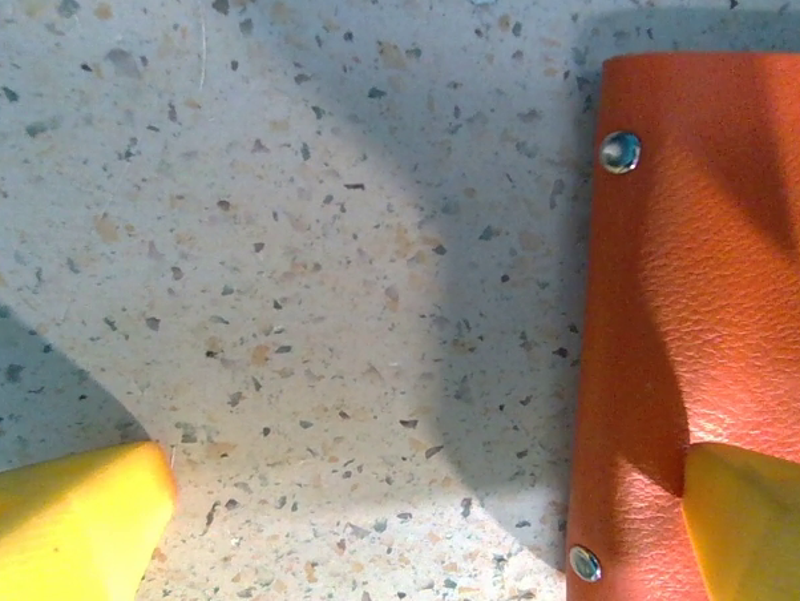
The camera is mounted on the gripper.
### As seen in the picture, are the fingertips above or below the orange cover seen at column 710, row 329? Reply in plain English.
In the picture, the fingertips are below the orange cover seen at column 710, row 329.

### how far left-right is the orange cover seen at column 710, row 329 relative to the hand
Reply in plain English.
4.8 centimeters right, approximately.

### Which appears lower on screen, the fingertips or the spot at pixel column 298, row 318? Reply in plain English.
In the photo, the fingertips appear lower than the spot at pixel column 298, row 318.

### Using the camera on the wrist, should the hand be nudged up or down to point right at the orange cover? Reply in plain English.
Nudge it up.

